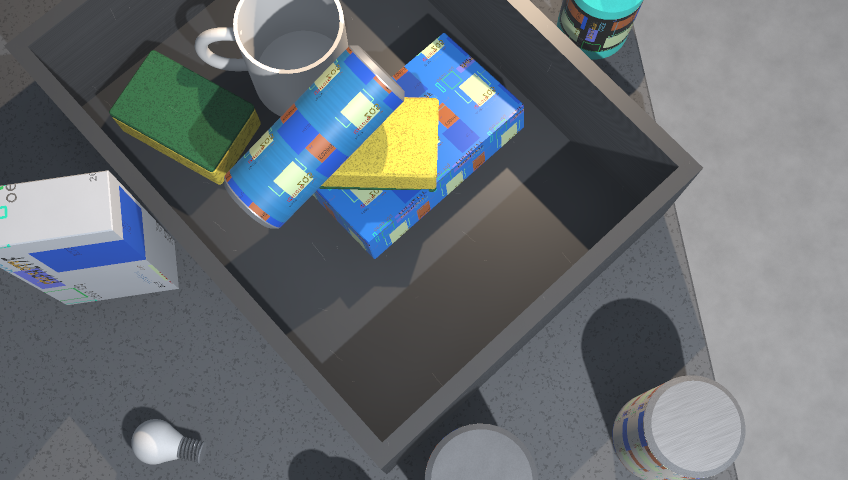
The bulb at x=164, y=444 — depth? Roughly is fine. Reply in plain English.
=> Measured from the camera, the bulb at x=164, y=444 is 751 millimetres away.
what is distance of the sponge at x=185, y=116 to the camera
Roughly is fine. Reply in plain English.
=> The range from the camera to the sponge at x=185, y=116 is 801 millimetres.
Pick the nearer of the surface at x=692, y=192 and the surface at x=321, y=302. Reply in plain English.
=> Between the surface at x=321, y=302 and the surface at x=692, y=192, the nearer to the camera turns out to be the surface at x=321, y=302.
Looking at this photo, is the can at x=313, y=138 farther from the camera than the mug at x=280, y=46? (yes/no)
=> no
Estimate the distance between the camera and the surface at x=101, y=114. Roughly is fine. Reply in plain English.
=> The distance between the lens and the surface at x=101, y=114 is 843 millimetres.
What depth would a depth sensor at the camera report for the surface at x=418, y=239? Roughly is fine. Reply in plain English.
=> The surface at x=418, y=239 is at a depth of 817 millimetres.
